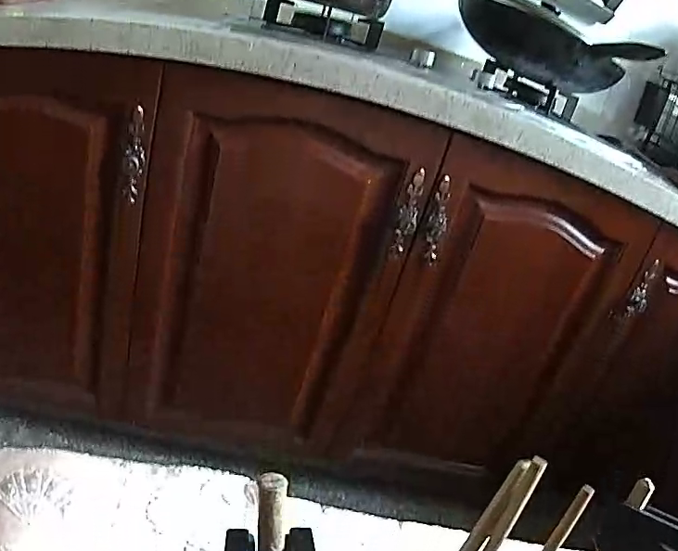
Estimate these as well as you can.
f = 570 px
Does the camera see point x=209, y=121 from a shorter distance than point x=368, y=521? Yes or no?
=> No.
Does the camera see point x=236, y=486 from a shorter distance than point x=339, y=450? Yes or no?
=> Yes.
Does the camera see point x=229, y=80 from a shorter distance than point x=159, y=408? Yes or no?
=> Yes.
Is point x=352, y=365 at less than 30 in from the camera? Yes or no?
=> No.
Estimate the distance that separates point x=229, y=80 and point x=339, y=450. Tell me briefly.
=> The 3D distance between point x=229, y=80 and point x=339, y=450 comes to 28.0 in.
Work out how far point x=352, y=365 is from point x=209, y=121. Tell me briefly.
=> A straight line from point x=352, y=365 to point x=209, y=121 would be 18.6 in long.
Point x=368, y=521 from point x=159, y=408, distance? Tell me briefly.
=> The direct distance between point x=368, y=521 and point x=159, y=408 works out to 29.4 in.
